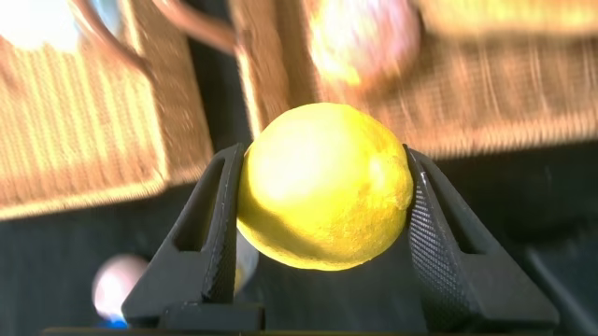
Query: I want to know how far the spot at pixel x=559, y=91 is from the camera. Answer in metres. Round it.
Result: 0.20 m.
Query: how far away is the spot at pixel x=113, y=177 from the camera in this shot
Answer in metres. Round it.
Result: 0.35 m.
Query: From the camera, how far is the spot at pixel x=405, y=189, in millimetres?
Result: 105 mm.
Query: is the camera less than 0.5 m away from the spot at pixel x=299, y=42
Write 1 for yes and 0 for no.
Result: 1
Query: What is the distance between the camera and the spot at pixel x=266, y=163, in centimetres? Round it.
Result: 11 cm.
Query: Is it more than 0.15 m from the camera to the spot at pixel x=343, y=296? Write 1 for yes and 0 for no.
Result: 1
